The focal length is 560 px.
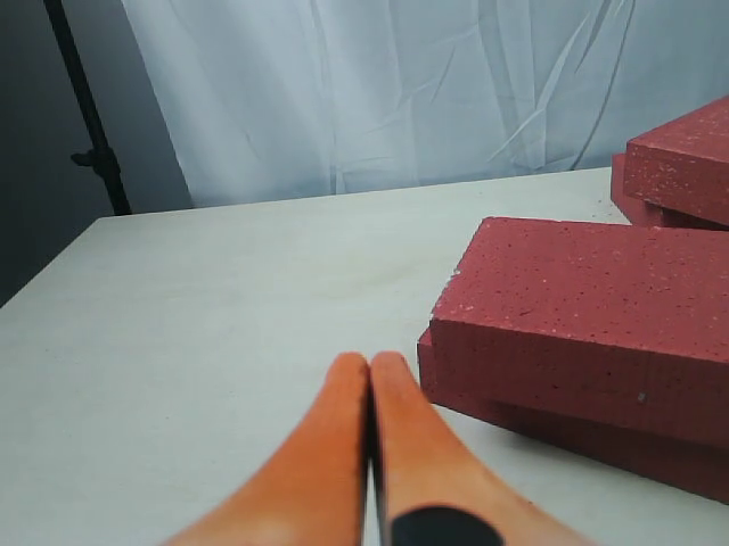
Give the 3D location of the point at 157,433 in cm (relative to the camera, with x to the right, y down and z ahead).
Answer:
(-14.1, 12.9, 39.1)

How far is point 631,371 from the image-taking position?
0.255 m

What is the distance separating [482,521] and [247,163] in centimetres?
71.4

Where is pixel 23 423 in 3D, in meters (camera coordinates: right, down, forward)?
(-0.251, 0.130, 0.419)

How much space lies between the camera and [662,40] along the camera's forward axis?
618 mm

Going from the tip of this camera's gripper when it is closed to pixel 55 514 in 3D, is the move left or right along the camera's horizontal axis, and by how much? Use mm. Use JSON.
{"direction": "left", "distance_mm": 187}

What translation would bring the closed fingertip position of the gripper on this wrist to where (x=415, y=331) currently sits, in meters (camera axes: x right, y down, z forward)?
(0.041, 0.036, 0.331)

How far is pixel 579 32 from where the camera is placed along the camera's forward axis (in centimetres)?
62.2

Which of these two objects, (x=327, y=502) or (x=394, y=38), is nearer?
(x=327, y=502)

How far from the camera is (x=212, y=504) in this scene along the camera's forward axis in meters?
0.333

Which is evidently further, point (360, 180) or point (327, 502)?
point (360, 180)

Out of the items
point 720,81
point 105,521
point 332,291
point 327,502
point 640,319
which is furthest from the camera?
point 720,81

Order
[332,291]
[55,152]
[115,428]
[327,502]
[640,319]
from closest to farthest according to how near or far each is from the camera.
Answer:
1. [327,502]
2. [640,319]
3. [115,428]
4. [332,291]
5. [55,152]

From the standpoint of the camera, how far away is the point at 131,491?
349mm

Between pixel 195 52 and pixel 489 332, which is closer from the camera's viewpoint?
pixel 489 332

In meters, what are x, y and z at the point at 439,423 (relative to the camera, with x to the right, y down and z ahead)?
(0.012, 0.027, 0.087)

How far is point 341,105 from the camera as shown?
0.688m

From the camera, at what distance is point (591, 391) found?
0.269 meters

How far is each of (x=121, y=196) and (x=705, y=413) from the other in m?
0.769

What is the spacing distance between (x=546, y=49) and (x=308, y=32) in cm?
27.1

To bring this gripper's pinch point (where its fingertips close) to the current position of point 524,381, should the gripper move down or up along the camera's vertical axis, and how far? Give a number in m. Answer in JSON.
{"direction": "down", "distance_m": 0.036}

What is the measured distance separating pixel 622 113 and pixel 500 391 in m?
0.490

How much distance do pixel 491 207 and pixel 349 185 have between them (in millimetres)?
200

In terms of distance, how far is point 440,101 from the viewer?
26.52 inches

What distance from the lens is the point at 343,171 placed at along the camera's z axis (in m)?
0.731

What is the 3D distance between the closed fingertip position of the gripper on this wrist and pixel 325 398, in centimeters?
2.7

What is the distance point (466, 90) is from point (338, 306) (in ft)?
1.064
